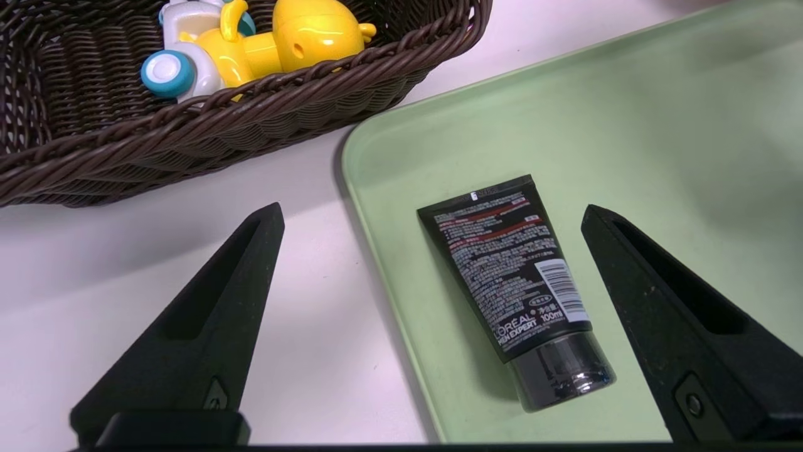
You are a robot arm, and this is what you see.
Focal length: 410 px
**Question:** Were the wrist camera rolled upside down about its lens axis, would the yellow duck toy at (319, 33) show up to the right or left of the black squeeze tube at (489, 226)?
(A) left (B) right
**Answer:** B

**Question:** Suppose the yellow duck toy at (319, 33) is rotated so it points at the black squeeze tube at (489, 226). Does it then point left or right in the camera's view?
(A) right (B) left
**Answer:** A

